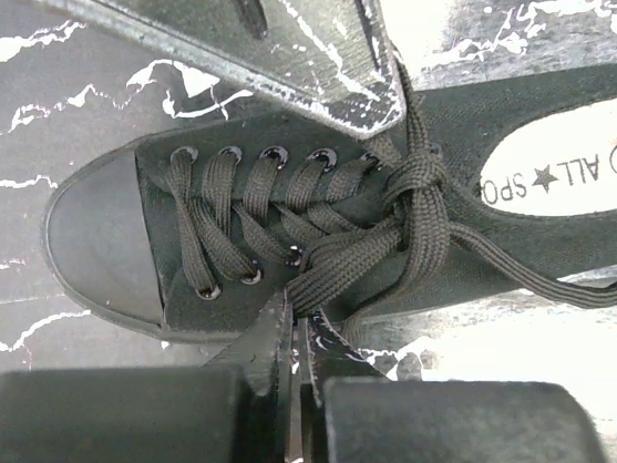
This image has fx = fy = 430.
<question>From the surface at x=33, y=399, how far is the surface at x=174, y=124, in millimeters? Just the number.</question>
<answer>183</answer>
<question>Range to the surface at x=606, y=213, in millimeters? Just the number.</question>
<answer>114</answer>
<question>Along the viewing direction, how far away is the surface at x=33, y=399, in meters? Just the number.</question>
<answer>0.032</answer>
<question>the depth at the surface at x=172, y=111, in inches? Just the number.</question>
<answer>7.9</answer>
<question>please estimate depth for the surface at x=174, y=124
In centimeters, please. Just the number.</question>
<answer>19.9</answer>
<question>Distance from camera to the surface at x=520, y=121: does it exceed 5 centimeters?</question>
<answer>Yes.</answer>
